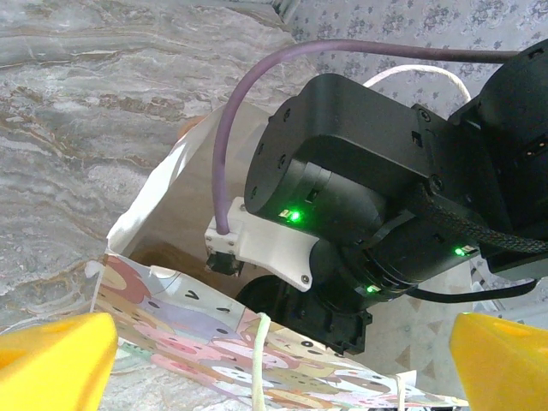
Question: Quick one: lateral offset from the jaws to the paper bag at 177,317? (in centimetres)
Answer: Left by 5.1 cm.

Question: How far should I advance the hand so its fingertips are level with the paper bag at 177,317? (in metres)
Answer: 0.055 m.

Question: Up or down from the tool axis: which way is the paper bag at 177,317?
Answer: Down.

